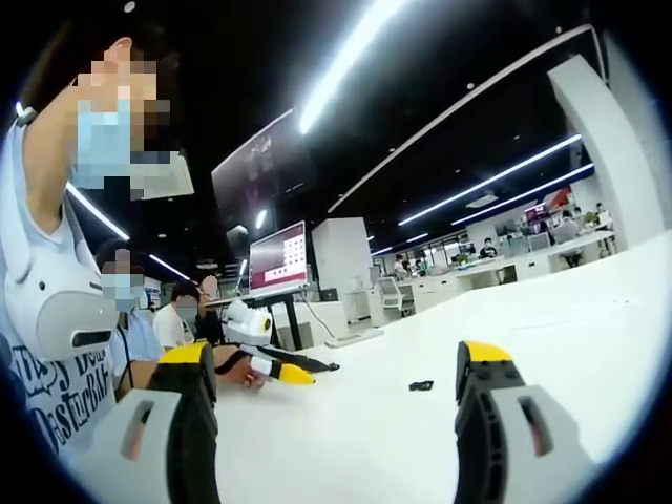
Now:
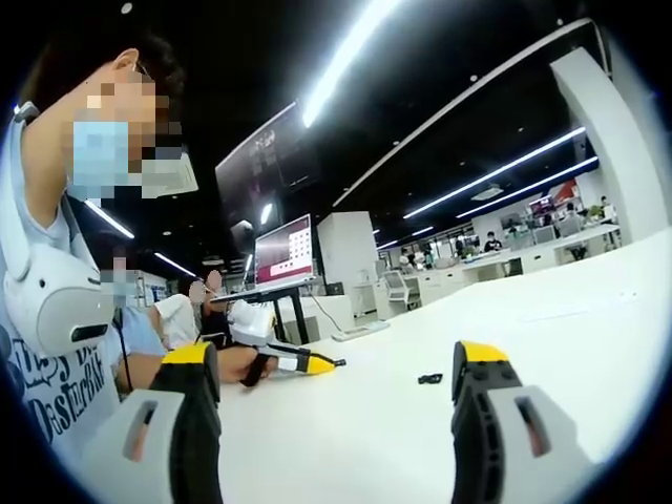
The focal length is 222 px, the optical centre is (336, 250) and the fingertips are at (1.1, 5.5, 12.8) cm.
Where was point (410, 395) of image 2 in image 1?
[403, 401]
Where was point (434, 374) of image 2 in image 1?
[425, 381]
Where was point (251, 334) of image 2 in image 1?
[244, 332]
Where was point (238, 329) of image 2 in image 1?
[231, 326]
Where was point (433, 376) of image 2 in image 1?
[424, 383]
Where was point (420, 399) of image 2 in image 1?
[413, 405]
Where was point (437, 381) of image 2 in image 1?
[428, 388]
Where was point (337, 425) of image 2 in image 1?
[332, 430]
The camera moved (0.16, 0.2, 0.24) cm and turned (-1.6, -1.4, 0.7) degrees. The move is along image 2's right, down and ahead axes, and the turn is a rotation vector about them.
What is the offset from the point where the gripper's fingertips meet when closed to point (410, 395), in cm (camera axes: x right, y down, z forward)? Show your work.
In image 1: (403, 401)
Lens distortion: too large to triangulate
Depth by eye ~ 21.2 cm
Right of the camera ~ 8.8 cm
Down from the camera ~ 17.3 cm
Offset = (right, down, depth) - fingertips = (8.8, 17.3, 21.2) - (1.1, 5.5, 12.8) = (7.7, 11.8, 8.4) cm
Between the fingers? no
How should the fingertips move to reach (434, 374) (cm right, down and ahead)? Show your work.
In image 1: (425, 381)
Lens distortion: too large to triangulate
Depth by eye ~ 23.4 cm
Right of the camera ~ 12.7 cm
Down from the camera ~ 16.1 cm
Offset = (right, down, depth) - fingertips = (12.7, 16.1, 23.4) - (1.1, 5.5, 12.8) = (11.6, 10.6, 10.6) cm
Between the fingers? no
